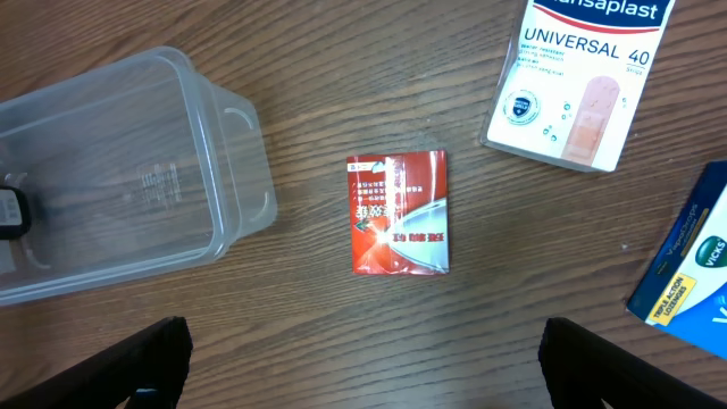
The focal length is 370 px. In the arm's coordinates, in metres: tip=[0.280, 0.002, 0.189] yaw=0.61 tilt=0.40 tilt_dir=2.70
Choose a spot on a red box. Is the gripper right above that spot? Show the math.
Red box: pixel (398, 182)
Spot straight below the gripper: (410, 233)
Gap right in the picture ≈ -0.010 m
Gap up in the picture ≈ 0.035 m
Picture right, in the arm's axes = (cos(yaw), sin(yaw)) = (cos(0.61), sin(0.61)) = (0.820, 0.573)
Picture up, in the arm's axes = (-sin(yaw), cos(yaw)) = (-0.573, 0.820)
Move = gap right * picture right + gap up * picture up = -0.010 * (0.820, 0.573) + 0.035 * (-0.573, 0.820) = (-0.028, 0.023) m
Goal = tip + move = (0.280, 0.002) + (-0.028, 0.023) = (0.252, 0.025) m
Distance to move = sqrt((-0.028)^2 + 0.023^2) = 0.036 m
Lined up (within 0.02 m)? 0.036 >= 0.02, so no
